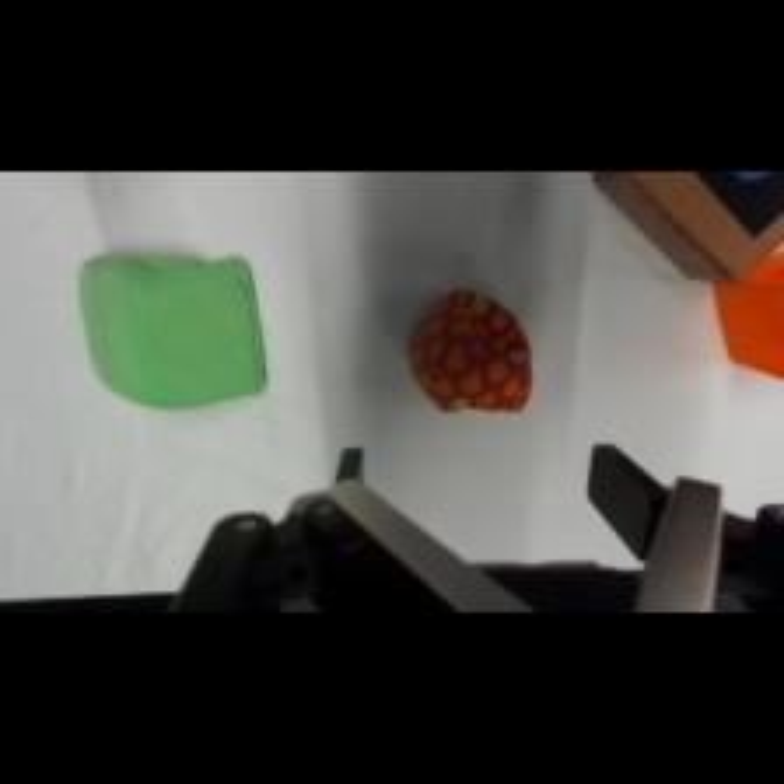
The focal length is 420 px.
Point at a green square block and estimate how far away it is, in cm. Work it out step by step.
Position in the image: (162, 334)
Opposite edges: (173, 260), (173, 407)
Span in pixels = 407 - 260 = 147 px
Actual span ≈ 8.2 cm
Distance = focal length * actual span / span in pixels = 420 * 8.2 / 147 = 23.4 cm
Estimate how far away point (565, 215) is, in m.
0.245
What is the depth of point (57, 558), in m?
0.324
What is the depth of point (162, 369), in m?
0.235
